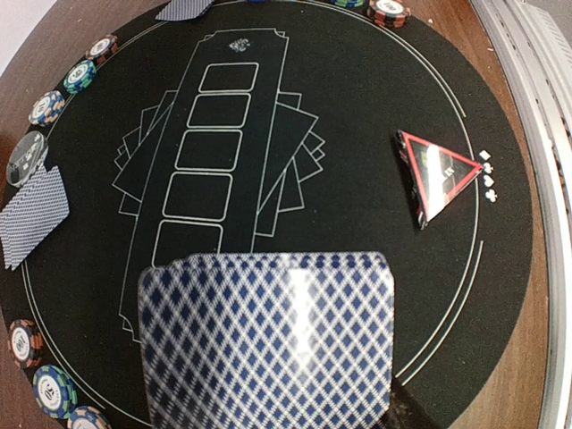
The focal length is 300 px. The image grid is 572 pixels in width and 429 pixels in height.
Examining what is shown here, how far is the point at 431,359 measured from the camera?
0.501 feet

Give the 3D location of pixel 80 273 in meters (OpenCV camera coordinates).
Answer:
(-0.157, 0.037, 0.181)

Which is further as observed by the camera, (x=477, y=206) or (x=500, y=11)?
(x=500, y=11)

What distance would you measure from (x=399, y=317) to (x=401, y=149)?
10.7 centimetres

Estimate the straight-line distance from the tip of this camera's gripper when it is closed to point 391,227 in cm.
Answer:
11.5

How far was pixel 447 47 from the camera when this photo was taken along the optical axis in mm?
225

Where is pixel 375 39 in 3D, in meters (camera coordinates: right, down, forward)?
(0.074, -0.165, 0.229)

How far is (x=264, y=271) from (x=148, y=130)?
203 millimetres

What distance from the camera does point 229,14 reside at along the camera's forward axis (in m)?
0.253

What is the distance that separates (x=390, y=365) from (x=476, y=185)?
0.550ft

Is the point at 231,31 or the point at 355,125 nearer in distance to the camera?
the point at 355,125

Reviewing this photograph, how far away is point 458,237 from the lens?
0.173 m

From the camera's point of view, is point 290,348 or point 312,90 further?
point 312,90

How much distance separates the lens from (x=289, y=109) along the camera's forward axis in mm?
209

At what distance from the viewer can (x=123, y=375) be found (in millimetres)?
159

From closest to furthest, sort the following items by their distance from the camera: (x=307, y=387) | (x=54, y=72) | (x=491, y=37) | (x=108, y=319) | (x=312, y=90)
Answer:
(x=307, y=387)
(x=108, y=319)
(x=312, y=90)
(x=491, y=37)
(x=54, y=72)

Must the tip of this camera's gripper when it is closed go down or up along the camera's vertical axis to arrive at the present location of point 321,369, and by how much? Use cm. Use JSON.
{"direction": "up", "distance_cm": 2.0}

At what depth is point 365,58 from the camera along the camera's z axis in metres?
0.221

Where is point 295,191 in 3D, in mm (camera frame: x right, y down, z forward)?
(1, -20, 189)

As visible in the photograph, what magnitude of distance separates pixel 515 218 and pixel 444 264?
70 mm

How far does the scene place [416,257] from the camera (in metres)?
0.172

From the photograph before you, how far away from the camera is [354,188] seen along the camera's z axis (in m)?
0.187

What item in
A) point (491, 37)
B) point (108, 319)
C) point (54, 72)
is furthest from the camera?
point (54, 72)

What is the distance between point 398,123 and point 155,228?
7.28 inches

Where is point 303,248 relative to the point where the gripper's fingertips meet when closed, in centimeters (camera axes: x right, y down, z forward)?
(0.5, -3.9, 8.5)

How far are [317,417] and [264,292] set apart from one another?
0.108ft

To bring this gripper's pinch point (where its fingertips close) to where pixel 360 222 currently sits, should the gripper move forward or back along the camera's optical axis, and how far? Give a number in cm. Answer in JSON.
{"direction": "forward", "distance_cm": 8.7}
